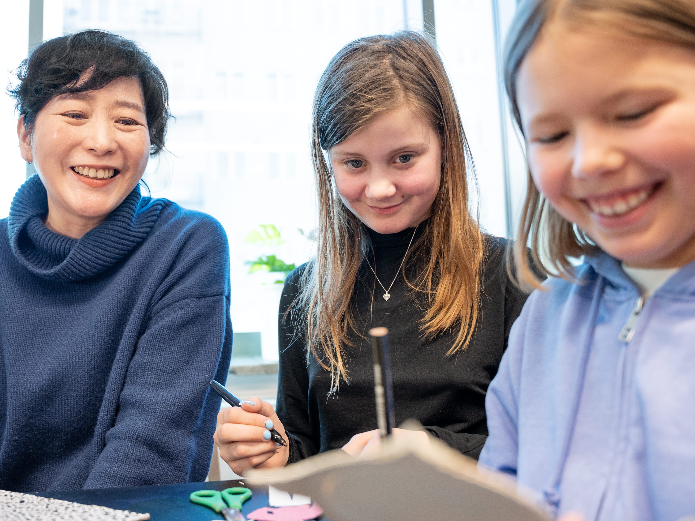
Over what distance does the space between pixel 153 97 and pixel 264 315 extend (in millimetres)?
1110

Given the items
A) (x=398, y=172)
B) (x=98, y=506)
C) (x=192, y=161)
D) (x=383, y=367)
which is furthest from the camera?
(x=192, y=161)

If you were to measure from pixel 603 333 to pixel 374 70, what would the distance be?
61 centimetres

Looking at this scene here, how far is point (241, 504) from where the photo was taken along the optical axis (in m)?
0.71

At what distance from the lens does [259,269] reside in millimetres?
2270

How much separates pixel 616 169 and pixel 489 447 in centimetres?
33

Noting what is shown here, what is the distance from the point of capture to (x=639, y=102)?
494 mm

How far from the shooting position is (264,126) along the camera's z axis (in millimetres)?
2582

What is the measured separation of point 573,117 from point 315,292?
26.9 inches

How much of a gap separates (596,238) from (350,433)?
1.94ft

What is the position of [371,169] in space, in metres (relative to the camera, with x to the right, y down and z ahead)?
(0.04, -0.14, 1.00)

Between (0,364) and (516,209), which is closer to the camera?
(0,364)

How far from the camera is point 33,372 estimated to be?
1049mm

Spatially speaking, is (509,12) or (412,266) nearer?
(412,266)

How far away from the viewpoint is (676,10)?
0.51 m

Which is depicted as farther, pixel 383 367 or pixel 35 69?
pixel 35 69

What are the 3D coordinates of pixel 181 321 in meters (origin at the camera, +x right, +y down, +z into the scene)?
(-0.28, 0.10, 1.06)

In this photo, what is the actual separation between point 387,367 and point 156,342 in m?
0.70

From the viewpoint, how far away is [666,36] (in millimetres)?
500

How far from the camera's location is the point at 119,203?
118 centimetres

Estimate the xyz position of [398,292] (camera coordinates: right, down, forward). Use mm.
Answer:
(88, 55, 1109)

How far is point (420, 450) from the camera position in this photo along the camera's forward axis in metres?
0.29

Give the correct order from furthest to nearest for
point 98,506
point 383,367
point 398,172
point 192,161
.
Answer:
point 192,161 → point 398,172 → point 98,506 → point 383,367
